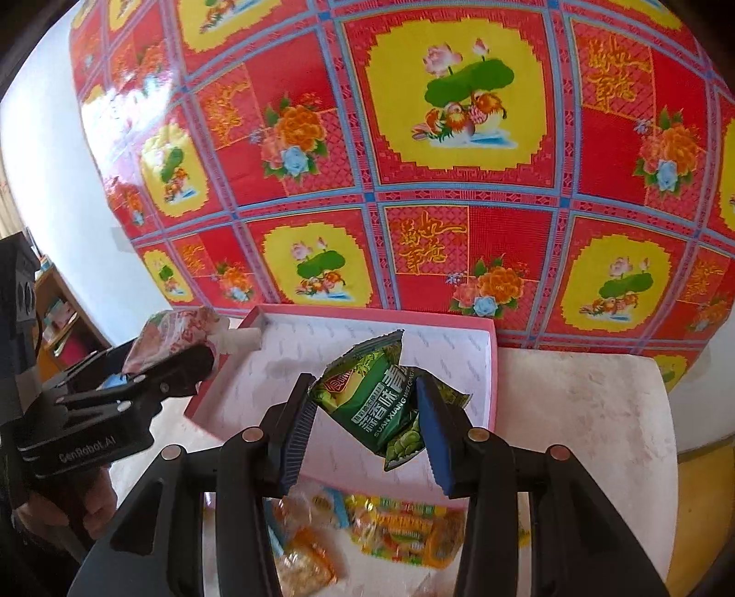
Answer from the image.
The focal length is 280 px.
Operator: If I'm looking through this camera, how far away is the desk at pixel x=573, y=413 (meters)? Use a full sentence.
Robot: In camera coordinates, the desk at pixel x=573, y=413 has a depth of 0.189 meters.
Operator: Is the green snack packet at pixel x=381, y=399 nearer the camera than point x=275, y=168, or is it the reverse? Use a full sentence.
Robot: Out of the green snack packet at pixel x=381, y=399 and point x=275, y=168, closest to the camera is the green snack packet at pixel x=381, y=399.
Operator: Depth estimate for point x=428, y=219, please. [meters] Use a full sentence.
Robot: The z-distance from the camera to point x=428, y=219 is 0.208 meters.
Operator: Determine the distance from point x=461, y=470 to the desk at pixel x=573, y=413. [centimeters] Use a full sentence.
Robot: Point x=461, y=470 and the desk at pixel x=573, y=413 sit about 20.9 centimeters from each other.
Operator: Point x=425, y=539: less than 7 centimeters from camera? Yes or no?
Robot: no
